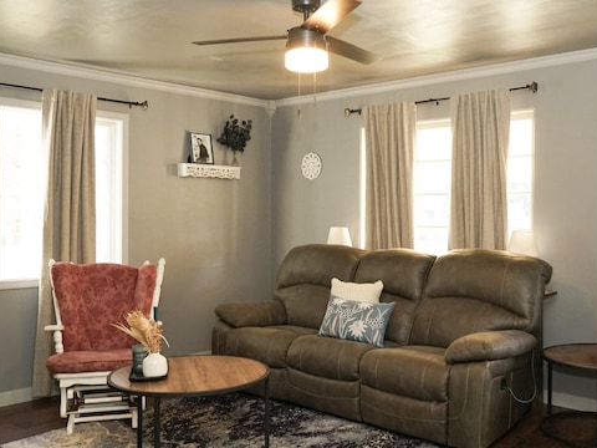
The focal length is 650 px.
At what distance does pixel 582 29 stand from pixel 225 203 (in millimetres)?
3482

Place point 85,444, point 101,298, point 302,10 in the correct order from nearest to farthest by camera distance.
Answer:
point 302,10 → point 85,444 → point 101,298

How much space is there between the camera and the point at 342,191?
5.98 metres

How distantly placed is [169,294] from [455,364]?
9.50 ft

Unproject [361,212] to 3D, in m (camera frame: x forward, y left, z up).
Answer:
(5.82, -0.56, 0.11)

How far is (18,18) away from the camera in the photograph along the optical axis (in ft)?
12.6

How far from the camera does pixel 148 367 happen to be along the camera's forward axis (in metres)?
3.52

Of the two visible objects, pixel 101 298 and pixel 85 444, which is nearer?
pixel 85 444

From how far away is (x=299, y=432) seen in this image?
160 inches

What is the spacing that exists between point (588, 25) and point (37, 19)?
323 cm

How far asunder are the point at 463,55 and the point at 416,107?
32.7 inches

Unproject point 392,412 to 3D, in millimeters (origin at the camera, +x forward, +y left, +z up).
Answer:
(3930, -569, -1141)

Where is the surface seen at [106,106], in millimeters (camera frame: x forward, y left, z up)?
(5320, 1534, 941)

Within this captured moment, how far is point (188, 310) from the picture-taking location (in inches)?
233

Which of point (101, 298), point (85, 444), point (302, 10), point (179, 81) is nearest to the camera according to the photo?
point (302, 10)

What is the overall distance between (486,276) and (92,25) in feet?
9.65

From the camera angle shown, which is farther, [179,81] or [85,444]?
[179,81]

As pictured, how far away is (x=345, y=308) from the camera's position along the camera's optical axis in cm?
462

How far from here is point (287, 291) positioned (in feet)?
17.8

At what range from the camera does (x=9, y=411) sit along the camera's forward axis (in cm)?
466

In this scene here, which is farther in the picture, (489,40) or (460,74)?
(460,74)

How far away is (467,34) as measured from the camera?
4038mm

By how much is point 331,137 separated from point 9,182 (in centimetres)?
273
